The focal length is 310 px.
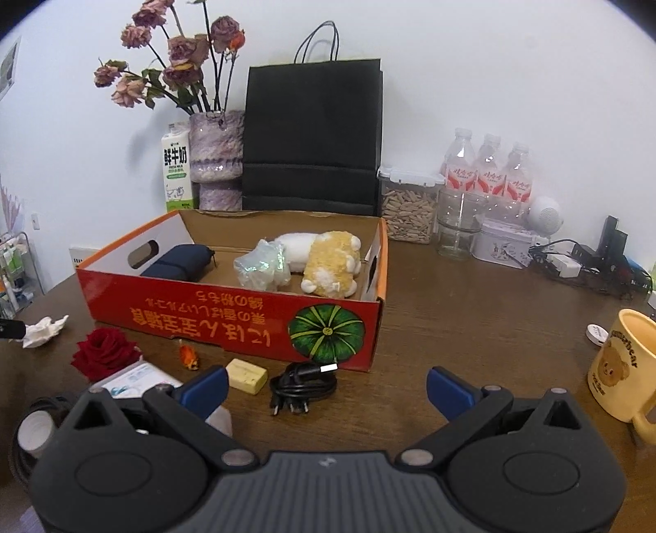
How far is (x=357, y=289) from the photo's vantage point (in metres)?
0.36

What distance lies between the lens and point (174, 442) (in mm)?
56

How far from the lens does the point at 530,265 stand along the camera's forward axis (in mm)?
479

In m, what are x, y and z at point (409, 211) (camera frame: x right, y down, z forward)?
(0.141, -0.147, 0.507)

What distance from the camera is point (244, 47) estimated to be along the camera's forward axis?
49.5 centimetres

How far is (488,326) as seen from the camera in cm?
31.4

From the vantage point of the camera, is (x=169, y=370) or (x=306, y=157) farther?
(x=306, y=157)

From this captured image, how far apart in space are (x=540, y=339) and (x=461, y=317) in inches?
4.13

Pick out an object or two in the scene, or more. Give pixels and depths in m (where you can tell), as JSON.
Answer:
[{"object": "seed jar", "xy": [408, 209], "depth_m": 0.506}, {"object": "coiled black cable", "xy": [304, 388]}, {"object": "navy pouch", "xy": [176, 263], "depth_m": 0.347}, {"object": "red cardboard box", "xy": [230, 318], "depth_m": 0.240}, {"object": "yellow eraser-like block", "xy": [247, 375], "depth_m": 0.227}, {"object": "yellow mug", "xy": [623, 369]}]

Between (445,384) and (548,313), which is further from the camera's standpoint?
(548,313)

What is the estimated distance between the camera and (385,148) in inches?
21.99

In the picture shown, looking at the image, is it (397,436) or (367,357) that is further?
(367,357)

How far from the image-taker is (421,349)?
0.916 feet

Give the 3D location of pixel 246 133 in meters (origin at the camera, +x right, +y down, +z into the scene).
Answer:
(-0.156, -0.306, 0.503)

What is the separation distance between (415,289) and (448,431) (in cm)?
32.8

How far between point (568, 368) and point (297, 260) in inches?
13.60

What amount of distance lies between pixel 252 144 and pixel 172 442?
22.27 inches

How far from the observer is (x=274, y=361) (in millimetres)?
257
